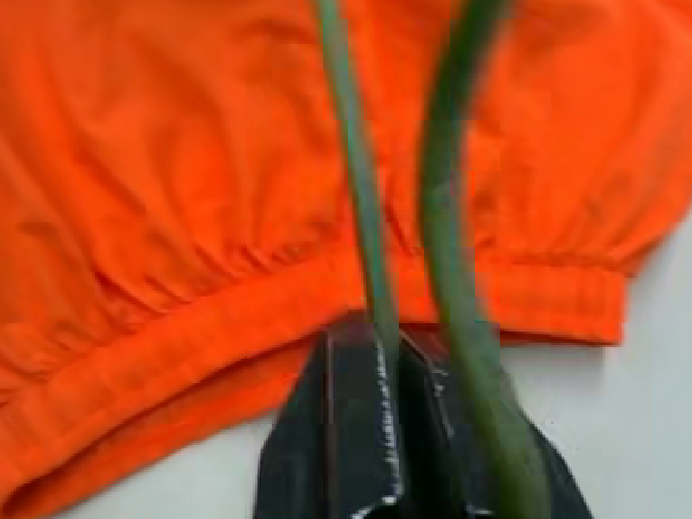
What's the camera depth reading for pixel 689,151 (mm)? Tell me briefly.
I'd say 237 millimetres.
Need depth of pixel 678,416 from the camera. [mm] Tell me briefly.
Maybe 237 millimetres.
What's the z-distance of pixel 314,372 from the camera (mm)? Tell me briefly.
The depth is 76 millimetres.
How far away from the viewer does pixel 119,326 sit (mm)? Tell me briefly.
It's about 201 millimetres away.
